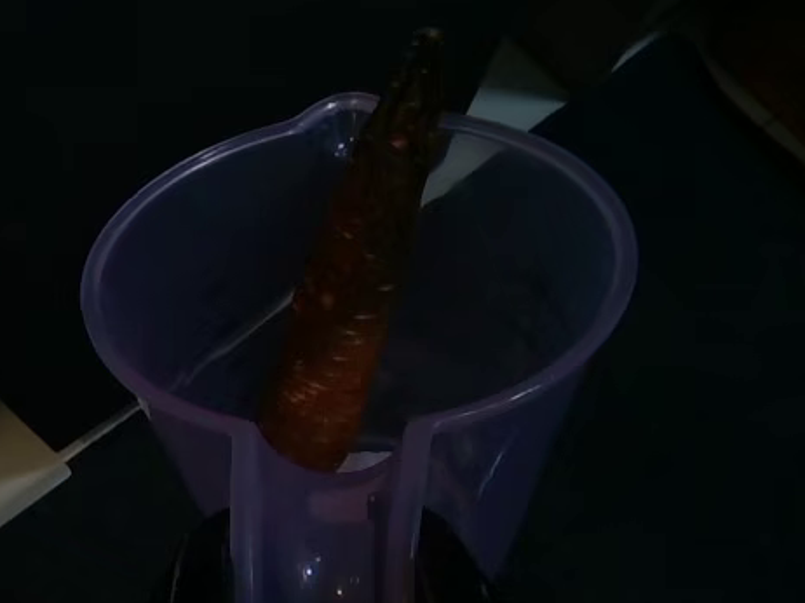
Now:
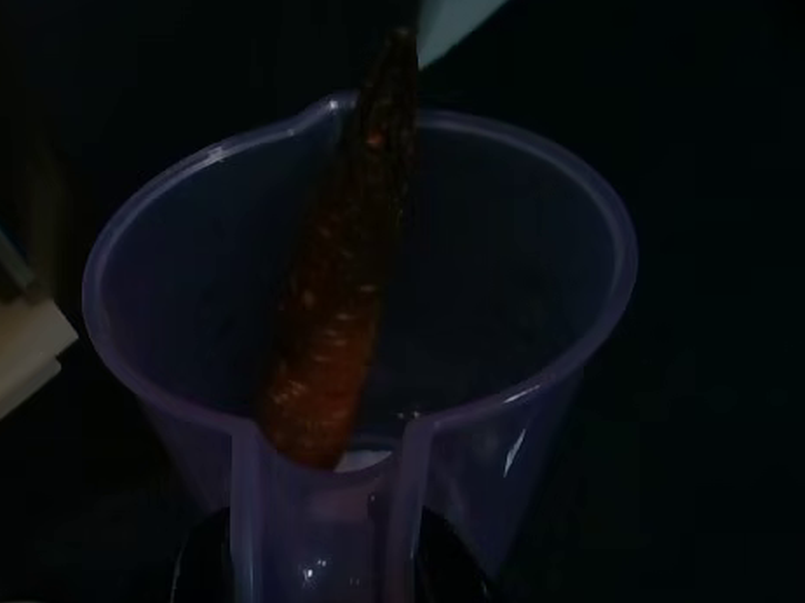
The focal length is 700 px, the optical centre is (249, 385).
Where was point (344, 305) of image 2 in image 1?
moved
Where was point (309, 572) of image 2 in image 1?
moved
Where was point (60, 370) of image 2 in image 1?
[70, 475]
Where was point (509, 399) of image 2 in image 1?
on the gripper
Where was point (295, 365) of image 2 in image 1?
moved
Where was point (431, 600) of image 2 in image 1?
on the gripper
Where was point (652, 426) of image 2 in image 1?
[637, 560]
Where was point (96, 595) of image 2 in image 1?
out of view
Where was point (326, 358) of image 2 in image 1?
moved
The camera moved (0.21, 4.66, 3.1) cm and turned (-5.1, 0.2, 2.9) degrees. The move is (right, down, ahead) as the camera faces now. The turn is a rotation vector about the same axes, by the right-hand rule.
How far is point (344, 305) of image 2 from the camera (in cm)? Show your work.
Match in image 1: it moved, so can't triangulate
Depth by eye ~ 12.5 cm
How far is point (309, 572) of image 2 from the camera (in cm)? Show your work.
Match in image 1: it moved, so can't triangulate
Depth by eye ~ 9.6 cm
